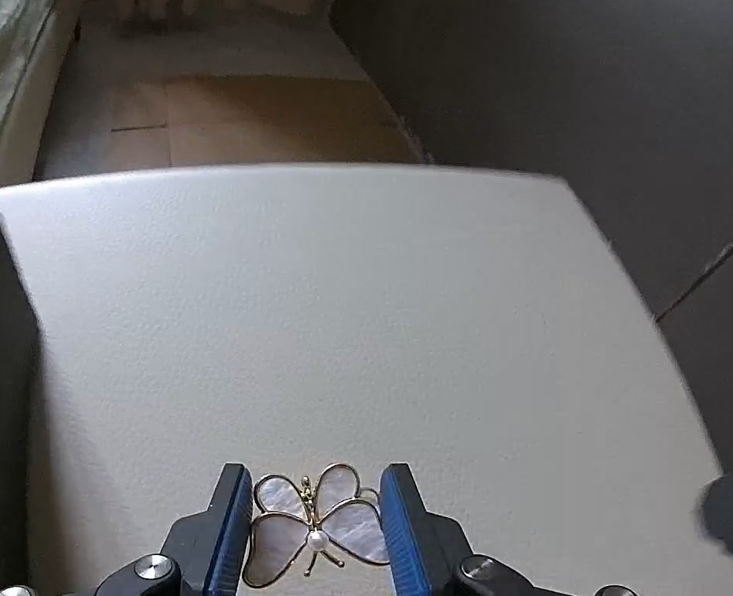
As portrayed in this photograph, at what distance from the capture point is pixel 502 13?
0.750 meters

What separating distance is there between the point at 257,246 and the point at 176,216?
3.9 centimetres

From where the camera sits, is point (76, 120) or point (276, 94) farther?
point (276, 94)

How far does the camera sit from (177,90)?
994mm

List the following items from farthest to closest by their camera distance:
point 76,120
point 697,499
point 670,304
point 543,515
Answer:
1. point 76,120
2. point 670,304
3. point 697,499
4. point 543,515

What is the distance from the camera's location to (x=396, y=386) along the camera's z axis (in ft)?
0.565

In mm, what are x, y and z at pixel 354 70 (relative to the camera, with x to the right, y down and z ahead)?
(-19, -653, 1256)

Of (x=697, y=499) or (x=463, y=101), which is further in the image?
(x=463, y=101)

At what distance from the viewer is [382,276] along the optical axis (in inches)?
7.95

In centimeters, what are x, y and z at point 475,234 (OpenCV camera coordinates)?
(5.6, -3.3, 23.7)

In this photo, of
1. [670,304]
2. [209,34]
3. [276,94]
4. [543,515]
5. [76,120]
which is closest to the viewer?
[543,515]

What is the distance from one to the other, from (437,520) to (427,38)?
1.102m

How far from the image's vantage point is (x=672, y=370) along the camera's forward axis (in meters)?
0.225

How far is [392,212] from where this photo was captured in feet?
0.750

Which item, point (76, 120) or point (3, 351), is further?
point (76, 120)

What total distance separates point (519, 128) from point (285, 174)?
0.674 metres

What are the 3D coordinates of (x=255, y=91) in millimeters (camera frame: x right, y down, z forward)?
(-254, -507, 1059)

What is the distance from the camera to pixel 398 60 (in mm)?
1096

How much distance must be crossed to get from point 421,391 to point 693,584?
166 mm

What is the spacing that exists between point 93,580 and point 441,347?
151mm

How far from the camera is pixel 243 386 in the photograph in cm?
15.5

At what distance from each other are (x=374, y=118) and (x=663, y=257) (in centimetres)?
77.3

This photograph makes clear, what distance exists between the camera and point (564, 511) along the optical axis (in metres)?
0.161
